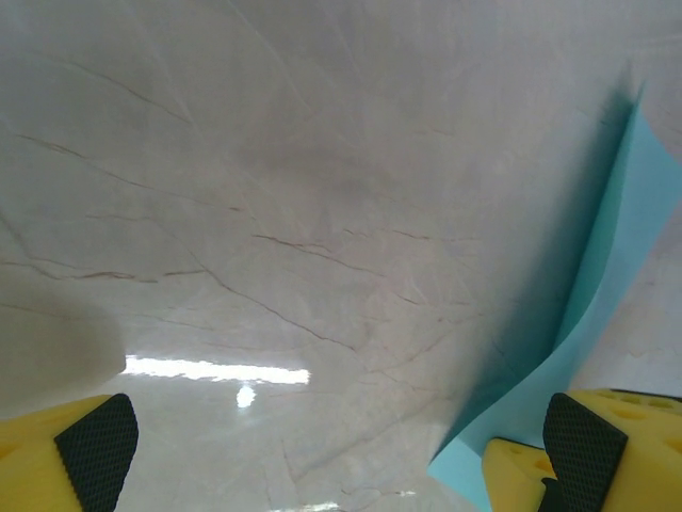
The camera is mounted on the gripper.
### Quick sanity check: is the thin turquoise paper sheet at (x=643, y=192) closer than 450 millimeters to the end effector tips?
yes

